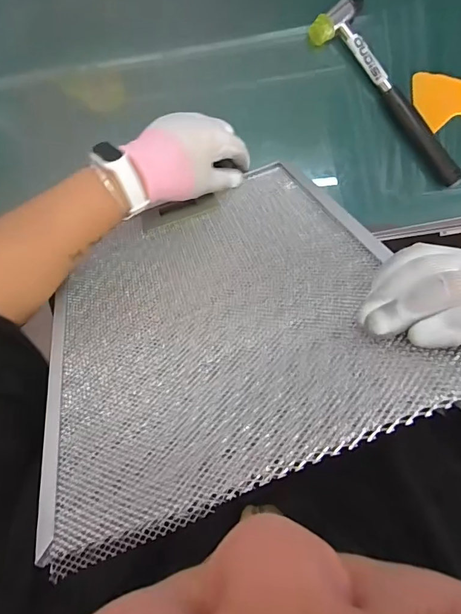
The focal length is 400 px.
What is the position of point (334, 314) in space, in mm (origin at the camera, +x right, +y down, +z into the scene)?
(71, 4, 290)

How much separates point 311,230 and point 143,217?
191 mm

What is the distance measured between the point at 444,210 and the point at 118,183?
2.399ft

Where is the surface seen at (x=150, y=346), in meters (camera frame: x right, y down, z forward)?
(-0.065, 0.030, 0.308)

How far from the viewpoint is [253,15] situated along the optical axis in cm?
93.4

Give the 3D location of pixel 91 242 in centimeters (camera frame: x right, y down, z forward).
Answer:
(-12.9, -6.0, 34.9)

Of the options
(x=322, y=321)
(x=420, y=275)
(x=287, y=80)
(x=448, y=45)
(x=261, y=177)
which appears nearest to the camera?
(x=420, y=275)

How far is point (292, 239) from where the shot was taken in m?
0.36

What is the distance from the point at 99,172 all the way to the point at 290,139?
84.6 centimetres

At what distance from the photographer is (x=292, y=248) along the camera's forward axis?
351 mm

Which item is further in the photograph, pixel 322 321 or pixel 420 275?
pixel 322 321

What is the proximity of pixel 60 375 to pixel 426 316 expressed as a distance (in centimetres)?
26.1

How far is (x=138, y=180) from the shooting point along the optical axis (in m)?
0.35

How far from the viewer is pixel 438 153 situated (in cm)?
48.2

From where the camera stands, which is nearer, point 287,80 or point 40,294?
point 40,294

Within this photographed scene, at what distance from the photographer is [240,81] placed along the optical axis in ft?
3.37

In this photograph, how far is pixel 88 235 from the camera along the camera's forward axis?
0.34m

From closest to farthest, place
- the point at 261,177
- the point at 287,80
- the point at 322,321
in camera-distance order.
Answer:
the point at 322,321
the point at 261,177
the point at 287,80

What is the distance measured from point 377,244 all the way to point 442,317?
10.4 cm

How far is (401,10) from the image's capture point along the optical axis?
0.74 m

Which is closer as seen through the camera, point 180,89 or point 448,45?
point 448,45

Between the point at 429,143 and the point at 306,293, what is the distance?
300 millimetres

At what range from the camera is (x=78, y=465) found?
0.26m
